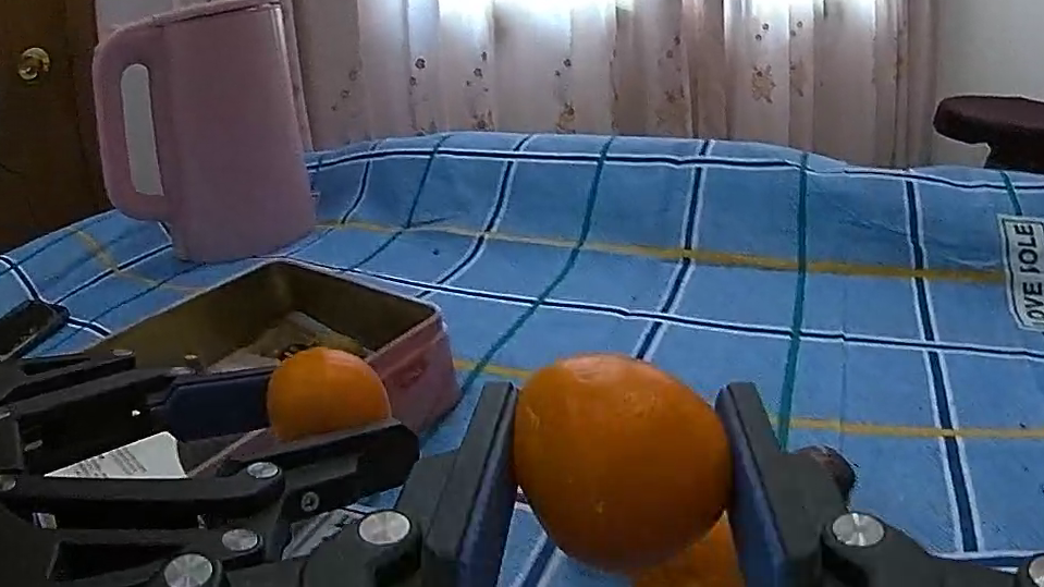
I need the width of the orange @ (621, 454). Report lengths in cm.
3.2 cm.

Estimate the true distance between the orange @ (621, 454) and the pink jug @ (228, 139). Report lengths in cm.
50.2 cm.

